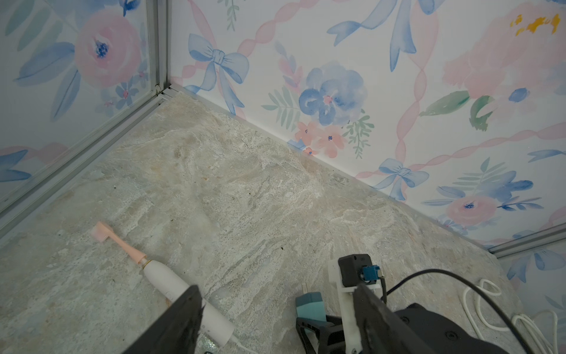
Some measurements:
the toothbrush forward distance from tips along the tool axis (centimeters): 11.3
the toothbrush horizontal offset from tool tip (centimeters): 14.7 left
